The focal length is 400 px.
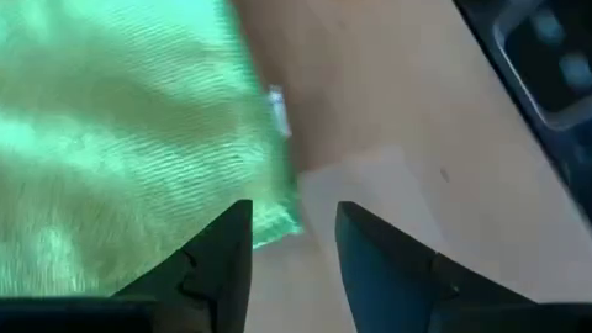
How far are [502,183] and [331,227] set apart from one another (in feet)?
0.23

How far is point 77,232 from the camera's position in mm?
144

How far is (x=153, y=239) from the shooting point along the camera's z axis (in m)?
0.14

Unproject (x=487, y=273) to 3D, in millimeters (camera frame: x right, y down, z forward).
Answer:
(69, 38, 150)

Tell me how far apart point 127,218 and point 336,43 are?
111mm

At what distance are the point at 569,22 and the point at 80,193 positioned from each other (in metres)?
0.18

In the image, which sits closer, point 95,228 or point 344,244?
point 344,244

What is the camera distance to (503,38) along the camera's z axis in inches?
6.20

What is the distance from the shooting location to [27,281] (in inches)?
5.48

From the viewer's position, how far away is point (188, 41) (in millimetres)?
160

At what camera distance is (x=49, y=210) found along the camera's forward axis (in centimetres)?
14.7

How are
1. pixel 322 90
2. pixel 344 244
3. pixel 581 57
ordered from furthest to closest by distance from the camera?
pixel 322 90 → pixel 581 57 → pixel 344 244

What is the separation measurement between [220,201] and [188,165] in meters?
0.02

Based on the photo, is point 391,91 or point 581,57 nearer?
point 581,57

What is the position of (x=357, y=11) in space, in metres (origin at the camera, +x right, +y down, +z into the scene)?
(0.027, -0.069, 0.176)

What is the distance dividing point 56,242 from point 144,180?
0.04m

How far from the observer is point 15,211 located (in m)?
0.15

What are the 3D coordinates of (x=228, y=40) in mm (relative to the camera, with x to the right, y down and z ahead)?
(-27, -51, 159)

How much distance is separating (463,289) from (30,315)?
0.193 ft

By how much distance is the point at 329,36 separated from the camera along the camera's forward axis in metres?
0.17

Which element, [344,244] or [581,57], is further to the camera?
[581,57]

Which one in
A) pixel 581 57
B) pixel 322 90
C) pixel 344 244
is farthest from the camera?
pixel 322 90

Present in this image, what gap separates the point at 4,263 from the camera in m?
0.14
